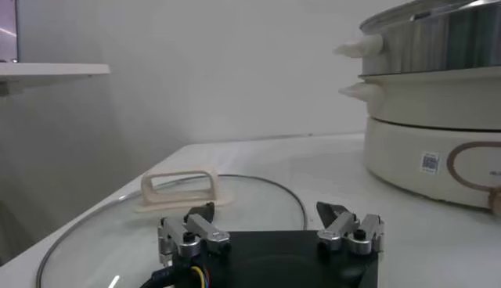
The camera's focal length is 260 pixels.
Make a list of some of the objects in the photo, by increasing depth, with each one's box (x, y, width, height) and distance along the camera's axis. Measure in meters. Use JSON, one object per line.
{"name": "white electric cooker", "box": [335, 0, 166, 214], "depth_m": 0.267}
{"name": "metal steamer pot", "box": [337, 0, 164, 76], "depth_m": 0.267}
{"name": "glass pot lid", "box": [37, 175, 269, 113], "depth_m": 0.274}
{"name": "white wall shelf", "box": [0, 63, 110, 33], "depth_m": 0.353}

